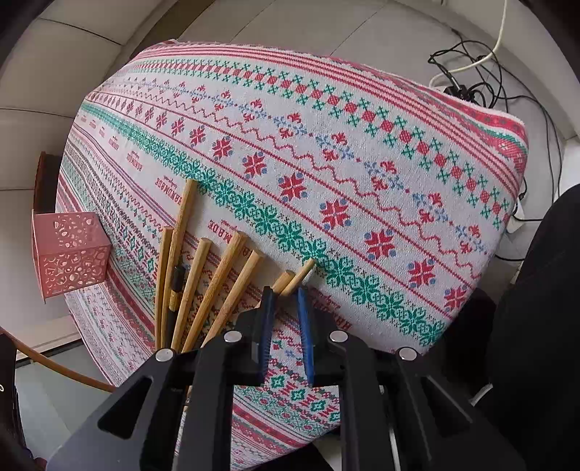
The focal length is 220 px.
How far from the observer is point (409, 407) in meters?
0.044

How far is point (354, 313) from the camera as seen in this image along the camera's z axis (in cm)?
11.6

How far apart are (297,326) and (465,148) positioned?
143mm

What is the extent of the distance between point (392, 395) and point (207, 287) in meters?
0.134

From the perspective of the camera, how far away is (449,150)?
87 millimetres

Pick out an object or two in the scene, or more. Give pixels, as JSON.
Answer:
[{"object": "power strip", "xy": [460, 90]}]

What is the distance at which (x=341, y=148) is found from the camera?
0.109 metres

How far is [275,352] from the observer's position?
5.31 inches

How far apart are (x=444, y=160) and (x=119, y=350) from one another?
411 millimetres

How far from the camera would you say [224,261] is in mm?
138

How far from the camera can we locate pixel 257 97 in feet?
0.404

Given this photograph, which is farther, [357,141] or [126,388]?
[357,141]

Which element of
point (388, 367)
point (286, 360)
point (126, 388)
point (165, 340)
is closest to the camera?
point (126, 388)

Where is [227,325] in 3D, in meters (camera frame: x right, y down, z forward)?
(-0.042, 0.061, 0.148)

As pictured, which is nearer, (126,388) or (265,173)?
(126,388)

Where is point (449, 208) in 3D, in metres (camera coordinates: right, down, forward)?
(0.084, -0.016, 0.092)

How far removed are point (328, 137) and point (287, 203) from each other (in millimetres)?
44

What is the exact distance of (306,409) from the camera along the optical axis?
0.131m
